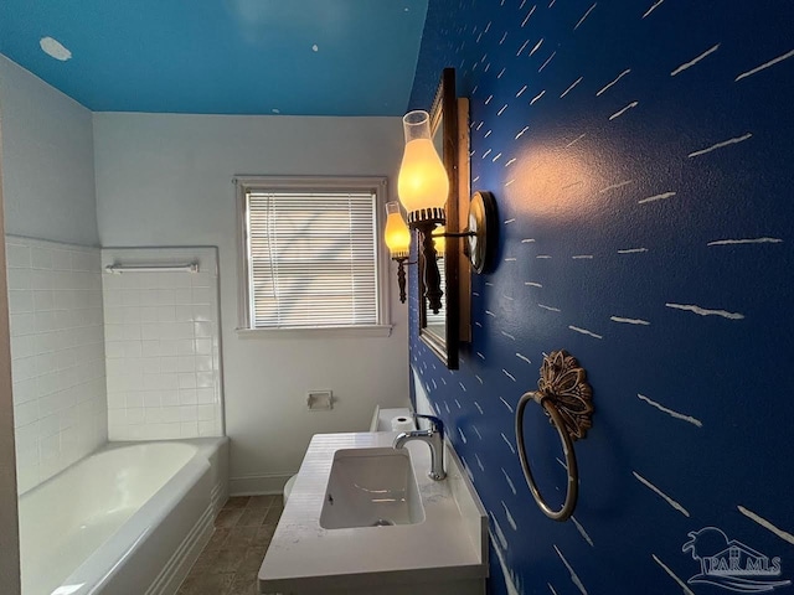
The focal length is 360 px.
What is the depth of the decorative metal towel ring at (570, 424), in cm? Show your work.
Edges: (565, 350), (537, 506)
Actual size: about 19.7 cm
Size in the image = sqrt((565 - 537)^2 + (506 - 350)^2) = 158 px
Depth = focal length * actual size / size in the image = 360 * 19.7 / 158 = 44.9 cm
